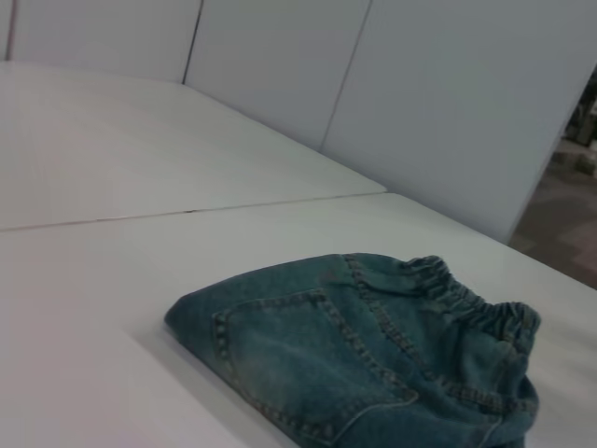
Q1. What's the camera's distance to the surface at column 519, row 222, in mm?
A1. 957 mm

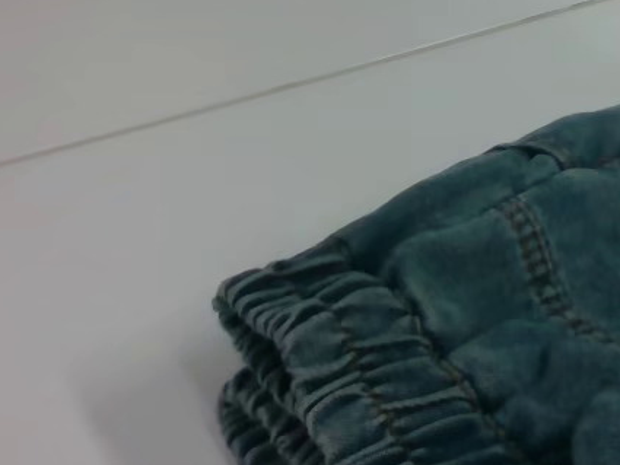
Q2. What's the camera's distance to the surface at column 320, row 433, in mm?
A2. 213 mm

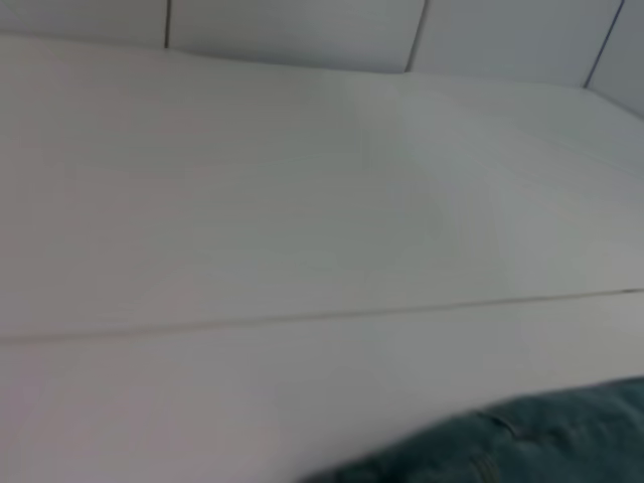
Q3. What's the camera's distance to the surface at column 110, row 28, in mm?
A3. 825 mm

